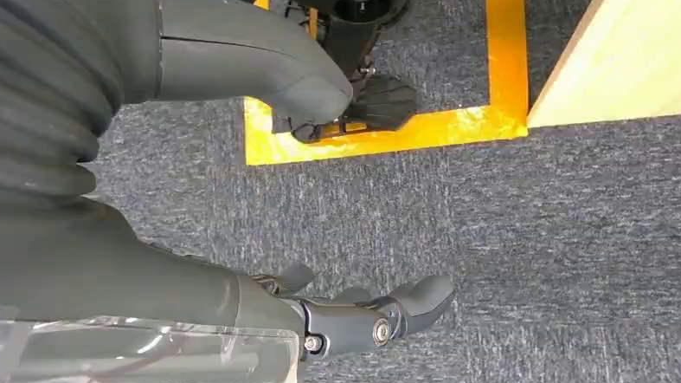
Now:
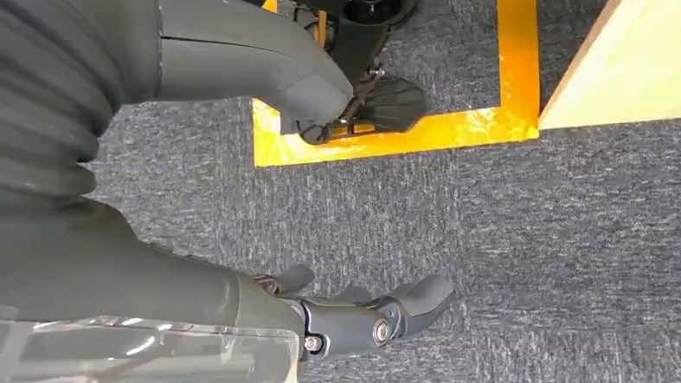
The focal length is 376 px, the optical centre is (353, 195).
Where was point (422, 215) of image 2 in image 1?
[414, 213]
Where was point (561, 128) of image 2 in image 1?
[549, 126]
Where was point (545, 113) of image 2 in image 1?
[533, 111]
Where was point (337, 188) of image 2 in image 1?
[329, 186]
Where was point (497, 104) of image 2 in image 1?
[487, 103]
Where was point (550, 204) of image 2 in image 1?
[539, 200]
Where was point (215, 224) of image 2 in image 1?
[206, 223]
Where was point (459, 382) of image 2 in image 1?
[450, 378]
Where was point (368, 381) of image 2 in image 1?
[360, 378]
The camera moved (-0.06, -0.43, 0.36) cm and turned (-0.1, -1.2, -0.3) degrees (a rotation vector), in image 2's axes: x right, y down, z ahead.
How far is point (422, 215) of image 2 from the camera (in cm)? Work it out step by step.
In image 1: (414, 213)
Lens distortion: small
Without the rotation = (414, 213) rotated by (0.1, 1.2, 0.3) degrees = (422, 213)
Parallax in y = 213 - 215 = -2 px, too small to triangulate
Depth ~ 64.0 cm
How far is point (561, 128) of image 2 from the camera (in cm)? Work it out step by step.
In image 1: (549, 126)
Lens distortion: small
Without the rotation = (549, 126) rotated by (0.1, 1.2, 0.3) degrees = (560, 126)
Parallax in y = 126 - 128 = -2 px, too small to triangulate
Depth ~ 58.6 cm
